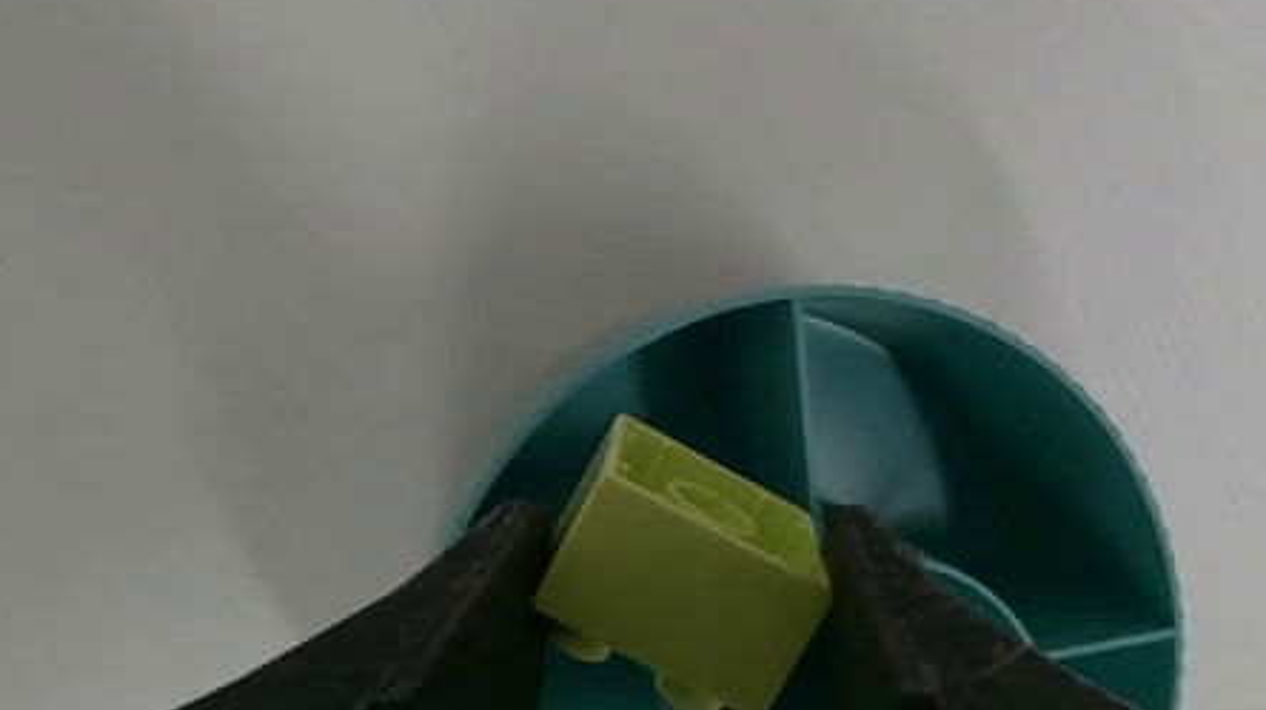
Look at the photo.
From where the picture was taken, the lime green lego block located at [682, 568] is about 13.2 centimetres away.
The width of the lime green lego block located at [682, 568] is 3.2 centimetres.
